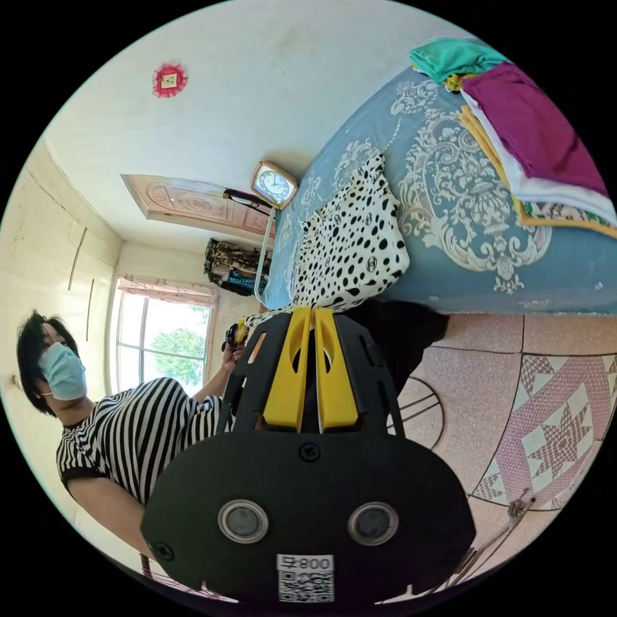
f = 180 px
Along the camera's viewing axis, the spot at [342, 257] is 0.5 meters out.
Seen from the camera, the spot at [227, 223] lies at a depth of 2.2 meters.
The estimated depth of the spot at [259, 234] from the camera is 2.4 meters.
